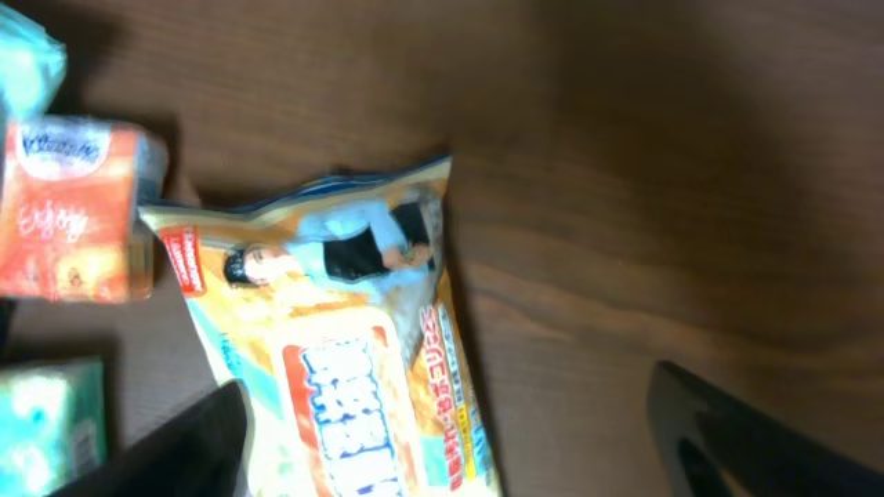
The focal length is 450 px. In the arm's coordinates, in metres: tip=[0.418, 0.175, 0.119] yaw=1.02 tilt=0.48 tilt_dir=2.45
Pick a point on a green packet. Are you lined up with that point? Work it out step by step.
Green packet: at (50, 392)
Where the gripper would land: (422, 341)
Offset right in the picture ≈ -0.153 m
Offset up in the picture ≈ -0.021 m
Picture right, in the arm's axes = (cos(yaw), sin(yaw)) = (cos(1.02), sin(1.02)) = (0.523, 0.852)
Picture up, in the arm's axes = (-sin(yaw), cos(yaw)) = (-0.852, 0.523)
Move = offset right * picture right + offset up * picture up = -0.153 * (0.523, 0.852) + (-0.021) * (-0.852, 0.523) = (-0.062, -0.141) m
Goal = tip + move = (0.418, 0.175) + (-0.062, -0.141) = (0.356, 0.034) m
Length of the move = sqrt((-0.062)^2 + (-0.141)^2) = 0.154 m
Lined up (within 0.02 m)? 0.154 >= 0.02, so no
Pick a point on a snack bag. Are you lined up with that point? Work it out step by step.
Snack bag: at (84, 163)
Where the gripper would land: (422, 341)
Offset right in the picture ≈ -0.140 m
Offset up in the picture ≈ 0.073 m
Picture right, in the arm's axes = (cos(yaw), sin(yaw)) = (cos(1.02), sin(1.02)) = (0.523, 0.852)
Picture up, in the arm's axes = (-sin(yaw), cos(yaw)) = (-0.852, 0.523)
Move = offset right * picture right + offset up * picture up = -0.140 * (0.523, 0.852) + 0.073 * (-0.852, 0.523) = (-0.135, -0.081) m
Goal = tip + move = (0.418, 0.175) + (-0.135, -0.081) = (0.283, 0.094) m
Length of the move = sqrt((-0.135)^2 + (-0.081)^2) = 0.157 m
Lined up (within 0.02 m)? 0.157 >= 0.02, so no
